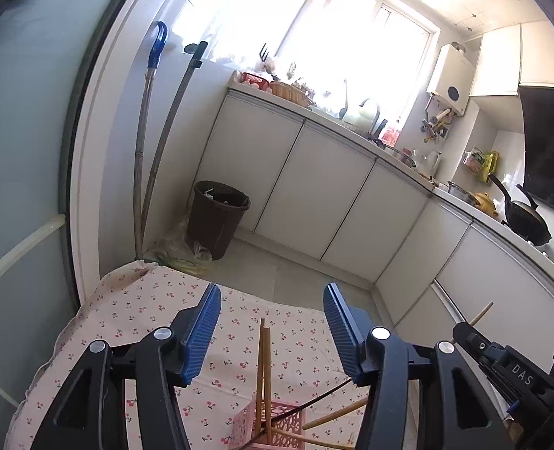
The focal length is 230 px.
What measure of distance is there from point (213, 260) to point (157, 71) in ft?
2.70

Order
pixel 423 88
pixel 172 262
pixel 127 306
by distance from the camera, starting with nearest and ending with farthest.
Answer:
pixel 127 306 → pixel 172 262 → pixel 423 88

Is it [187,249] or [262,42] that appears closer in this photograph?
[187,249]

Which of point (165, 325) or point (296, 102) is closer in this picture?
point (165, 325)

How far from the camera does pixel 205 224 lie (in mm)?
932

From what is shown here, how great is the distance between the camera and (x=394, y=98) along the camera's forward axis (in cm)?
144.9

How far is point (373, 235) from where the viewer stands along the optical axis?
3.958 ft

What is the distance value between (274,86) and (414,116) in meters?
1.11

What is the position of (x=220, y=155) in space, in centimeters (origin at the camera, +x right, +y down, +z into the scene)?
(-27.7, -34.6, 109.1)

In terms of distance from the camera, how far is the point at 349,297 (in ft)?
4.06

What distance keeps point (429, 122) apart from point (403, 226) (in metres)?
0.92

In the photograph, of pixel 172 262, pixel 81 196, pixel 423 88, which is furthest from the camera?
pixel 423 88

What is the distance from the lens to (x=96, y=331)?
0.919 ft

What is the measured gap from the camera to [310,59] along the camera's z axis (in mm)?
1429

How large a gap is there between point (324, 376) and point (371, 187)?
0.95 m

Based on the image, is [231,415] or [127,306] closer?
[231,415]

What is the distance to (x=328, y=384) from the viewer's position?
1.268ft

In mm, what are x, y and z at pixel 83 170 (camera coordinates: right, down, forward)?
(-267, -78, 232)

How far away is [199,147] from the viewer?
100.5 cm

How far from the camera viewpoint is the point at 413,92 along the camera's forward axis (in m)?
1.38

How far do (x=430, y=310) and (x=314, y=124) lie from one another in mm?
992

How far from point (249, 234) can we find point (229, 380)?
95.1cm

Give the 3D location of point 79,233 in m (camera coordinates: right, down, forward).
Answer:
(-0.309, 0.011, 0.268)
